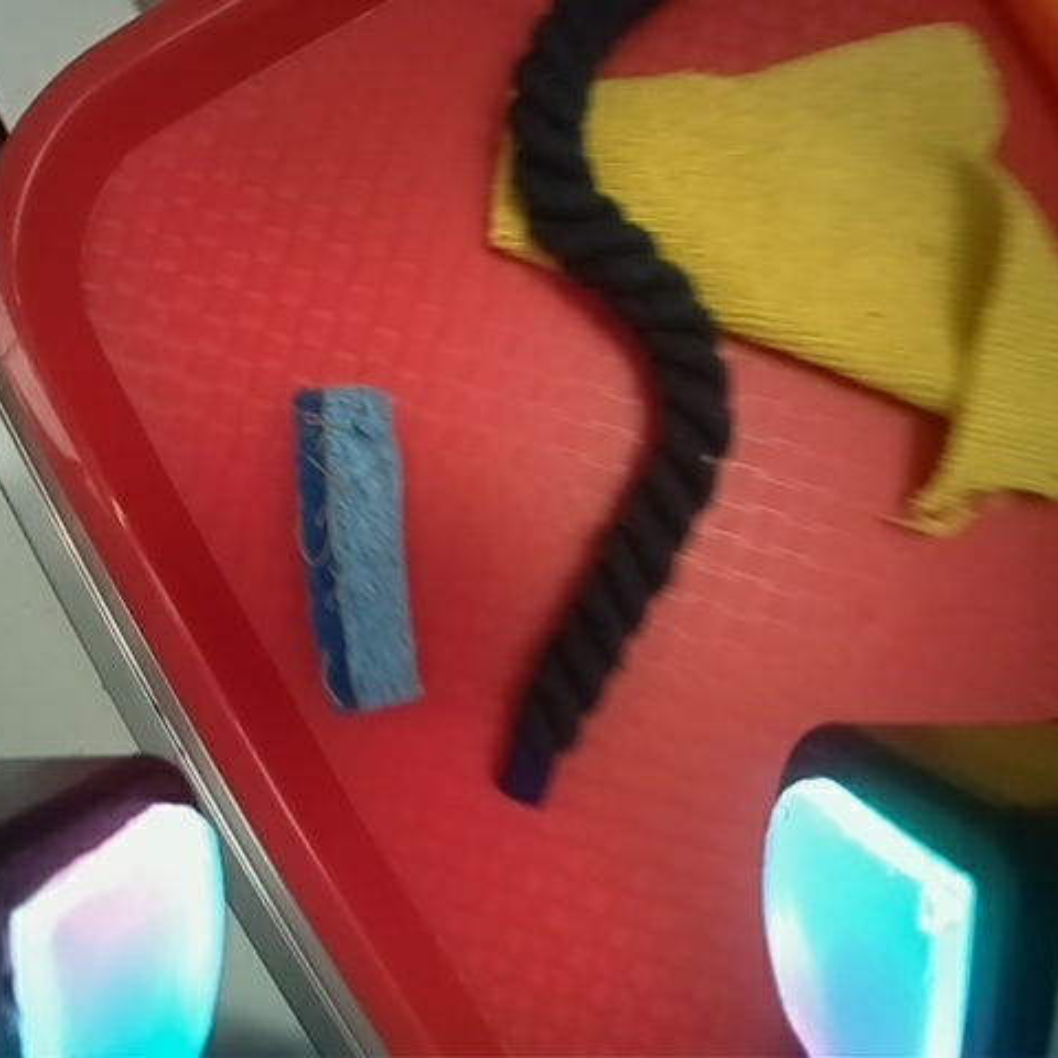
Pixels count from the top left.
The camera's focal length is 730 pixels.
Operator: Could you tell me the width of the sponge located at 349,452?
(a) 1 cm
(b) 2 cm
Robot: b
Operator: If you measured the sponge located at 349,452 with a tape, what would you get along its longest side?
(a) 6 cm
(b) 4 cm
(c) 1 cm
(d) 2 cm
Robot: a
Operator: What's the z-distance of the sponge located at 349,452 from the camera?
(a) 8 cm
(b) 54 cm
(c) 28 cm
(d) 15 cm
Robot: d
